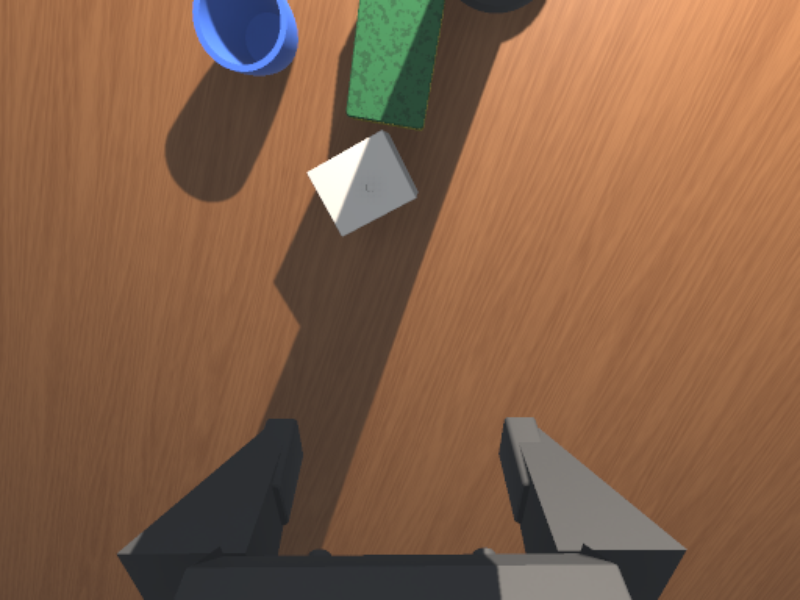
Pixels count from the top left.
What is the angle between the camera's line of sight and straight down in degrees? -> 18
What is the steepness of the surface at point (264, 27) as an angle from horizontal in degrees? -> 0
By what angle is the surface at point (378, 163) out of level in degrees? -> 0
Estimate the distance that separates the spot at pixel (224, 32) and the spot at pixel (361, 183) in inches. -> 5.7
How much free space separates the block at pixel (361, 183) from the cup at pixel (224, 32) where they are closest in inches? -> 2.8
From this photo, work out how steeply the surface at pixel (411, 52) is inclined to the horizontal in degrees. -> 0
